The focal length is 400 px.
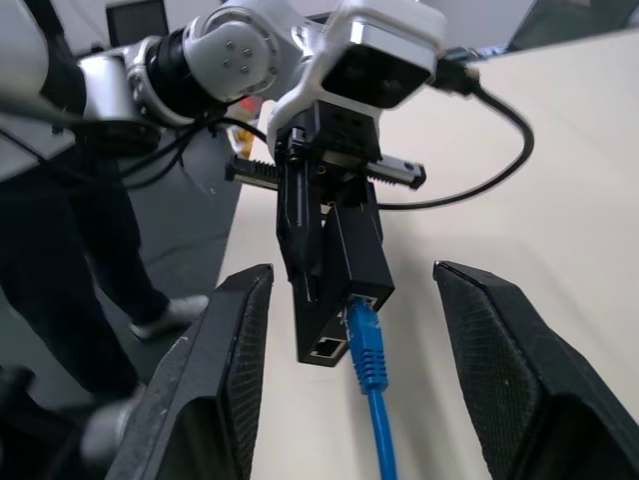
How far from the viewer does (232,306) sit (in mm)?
74

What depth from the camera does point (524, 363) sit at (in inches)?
2.45

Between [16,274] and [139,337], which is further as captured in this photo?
[139,337]

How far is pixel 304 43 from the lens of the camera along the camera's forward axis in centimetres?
24.5

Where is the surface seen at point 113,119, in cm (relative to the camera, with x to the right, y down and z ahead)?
(-14.4, -8.6, 27.9)

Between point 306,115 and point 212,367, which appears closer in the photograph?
point 212,367

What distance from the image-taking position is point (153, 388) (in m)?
0.061

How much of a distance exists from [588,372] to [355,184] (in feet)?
0.475

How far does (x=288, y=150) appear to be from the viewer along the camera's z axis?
188 mm

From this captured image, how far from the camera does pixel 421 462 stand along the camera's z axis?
0.198 m

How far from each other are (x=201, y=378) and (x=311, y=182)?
127mm

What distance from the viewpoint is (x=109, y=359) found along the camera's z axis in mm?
865

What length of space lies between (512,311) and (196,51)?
24.9 centimetres

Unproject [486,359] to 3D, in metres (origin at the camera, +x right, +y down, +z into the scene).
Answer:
(0.032, 0.023, 0.073)

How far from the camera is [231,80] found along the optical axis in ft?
0.852

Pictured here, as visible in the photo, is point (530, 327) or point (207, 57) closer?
point (530, 327)

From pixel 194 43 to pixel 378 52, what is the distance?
150 millimetres

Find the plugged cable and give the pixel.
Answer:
(370, 385)
